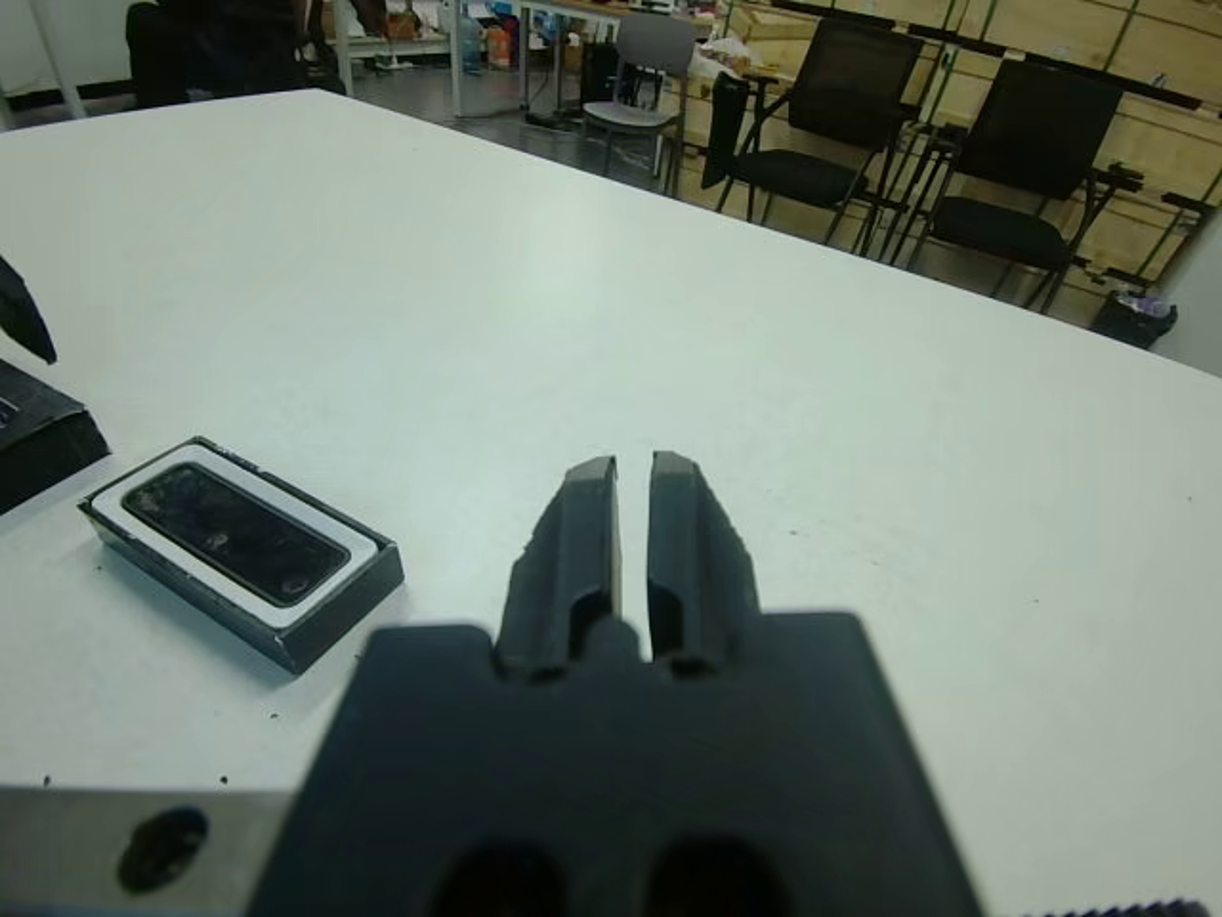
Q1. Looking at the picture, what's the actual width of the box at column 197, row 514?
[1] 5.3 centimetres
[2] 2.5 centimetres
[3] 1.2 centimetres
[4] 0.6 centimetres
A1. [1] 5.3 centimetres

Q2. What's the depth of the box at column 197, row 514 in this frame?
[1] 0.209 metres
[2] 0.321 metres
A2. [1] 0.209 metres

